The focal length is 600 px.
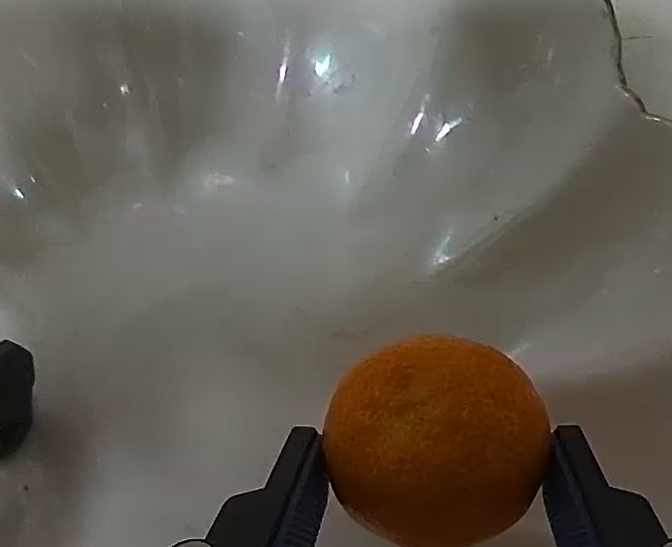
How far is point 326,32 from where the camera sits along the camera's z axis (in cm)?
16.9

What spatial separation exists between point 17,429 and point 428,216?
0.461 feet

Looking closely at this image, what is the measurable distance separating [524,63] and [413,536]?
4.48 inches

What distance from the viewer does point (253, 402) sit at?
169 mm

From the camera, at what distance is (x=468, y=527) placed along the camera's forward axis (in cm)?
9.9

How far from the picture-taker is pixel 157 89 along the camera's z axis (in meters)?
0.188

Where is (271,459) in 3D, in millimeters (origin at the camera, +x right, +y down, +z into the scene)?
(-19, 51, 161)

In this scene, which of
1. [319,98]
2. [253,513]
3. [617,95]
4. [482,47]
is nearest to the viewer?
[253,513]

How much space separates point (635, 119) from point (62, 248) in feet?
0.602

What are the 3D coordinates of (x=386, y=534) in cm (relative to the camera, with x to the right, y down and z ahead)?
(0.8, 5.0, 10.7)

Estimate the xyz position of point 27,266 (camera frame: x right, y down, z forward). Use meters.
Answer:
(-0.111, -0.003, 0.196)

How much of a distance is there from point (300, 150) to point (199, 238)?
0.140 ft

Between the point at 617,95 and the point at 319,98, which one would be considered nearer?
the point at 617,95

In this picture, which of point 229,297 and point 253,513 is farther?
point 229,297

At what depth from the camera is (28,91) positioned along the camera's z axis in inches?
7.16

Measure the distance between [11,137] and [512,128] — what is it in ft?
0.544

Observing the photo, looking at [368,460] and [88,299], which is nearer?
[368,460]

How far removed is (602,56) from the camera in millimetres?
127

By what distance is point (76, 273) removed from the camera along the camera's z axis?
7.65 inches

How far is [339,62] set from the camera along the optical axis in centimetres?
17.1

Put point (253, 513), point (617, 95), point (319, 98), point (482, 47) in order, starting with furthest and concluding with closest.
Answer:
point (319, 98), point (482, 47), point (617, 95), point (253, 513)

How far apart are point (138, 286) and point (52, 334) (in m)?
0.036

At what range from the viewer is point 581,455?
0.095 m
